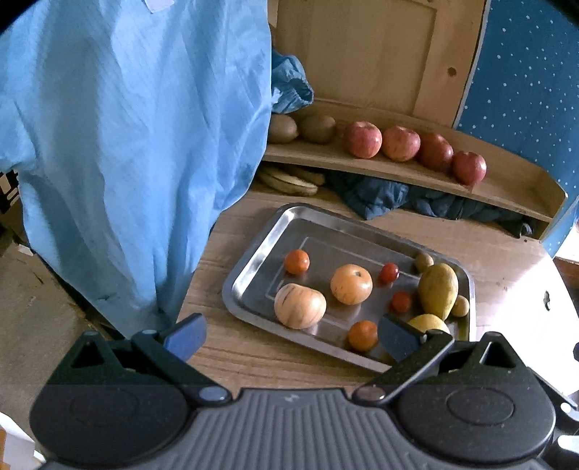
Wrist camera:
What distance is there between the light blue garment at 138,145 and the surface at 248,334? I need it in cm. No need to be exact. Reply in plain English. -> In the real scene, the light blue garment at 138,145 and the surface at 248,334 are separated by 21 cm, point to point.
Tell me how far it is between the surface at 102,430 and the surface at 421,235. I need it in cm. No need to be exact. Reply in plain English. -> Measured in 3D, the distance from the surface at 102,430 to the surface at 421,235 is 45 cm.
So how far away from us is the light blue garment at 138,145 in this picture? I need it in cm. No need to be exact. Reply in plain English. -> Looking through the camera, the light blue garment at 138,145 is about 19 cm away.
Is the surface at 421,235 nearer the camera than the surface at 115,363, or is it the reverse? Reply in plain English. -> Comparing the surface at 421,235 with the surface at 115,363, the nearer to the camera is the surface at 115,363.
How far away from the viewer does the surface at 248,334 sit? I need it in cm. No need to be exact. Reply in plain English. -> The surface at 248,334 has a depth from the camera of 27 cm.
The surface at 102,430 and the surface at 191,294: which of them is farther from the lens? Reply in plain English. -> Of the surface at 102,430 and the surface at 191,294, the camera is farther from the surface at 191,294.
